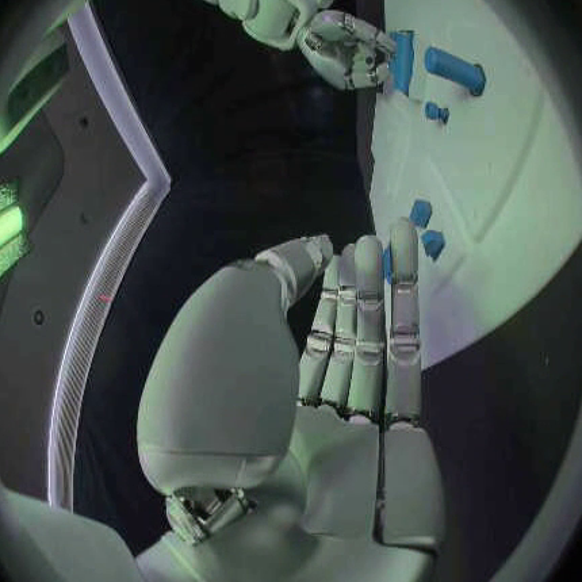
The distance between the lens and the spot at pixel 144,183 is 120 cm.
Looking through the camera, the spot at pixel 431,264 is about 16 cm away.
Of the pair the spot at pixel 127,221 and the spot at pixel 417,183, the one farther out is the spot at pixel 127,221.
